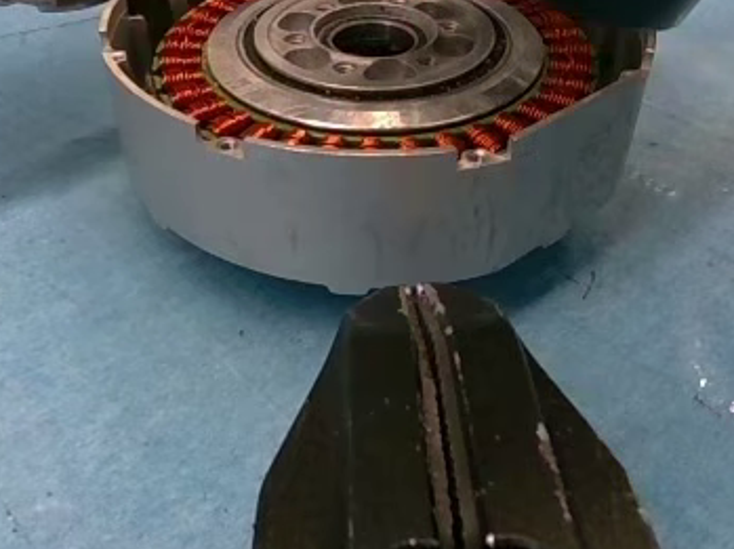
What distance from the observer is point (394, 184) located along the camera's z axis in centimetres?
11.5

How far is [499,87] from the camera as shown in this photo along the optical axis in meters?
0.135

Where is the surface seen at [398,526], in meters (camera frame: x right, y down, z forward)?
(0.002, 0.019, 0.063)

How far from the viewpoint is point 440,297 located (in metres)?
0.093

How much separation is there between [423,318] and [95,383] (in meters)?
0.062

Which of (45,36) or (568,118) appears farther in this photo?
(45,36)

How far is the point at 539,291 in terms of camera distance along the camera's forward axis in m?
0.148

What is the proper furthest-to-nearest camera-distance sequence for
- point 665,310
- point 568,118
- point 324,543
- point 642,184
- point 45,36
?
1. point 45,36
2. point 642,184
3. point 665,310
4. point 568,118
5. point 324,543

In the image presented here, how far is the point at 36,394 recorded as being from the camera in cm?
12.5

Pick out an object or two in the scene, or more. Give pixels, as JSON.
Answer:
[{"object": "motor housing", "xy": [388, 150]}]

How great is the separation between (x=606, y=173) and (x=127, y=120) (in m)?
0.079

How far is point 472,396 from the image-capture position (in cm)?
7.5

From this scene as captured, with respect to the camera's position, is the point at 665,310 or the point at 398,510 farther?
the point at 665,310

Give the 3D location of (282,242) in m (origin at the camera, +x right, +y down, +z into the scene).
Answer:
(-0.013, -0.005, 0.123)

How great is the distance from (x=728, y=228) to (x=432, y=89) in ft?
0.233

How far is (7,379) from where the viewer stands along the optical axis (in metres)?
0.127

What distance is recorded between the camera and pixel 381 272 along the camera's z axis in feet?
0.411

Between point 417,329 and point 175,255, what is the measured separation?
74mm
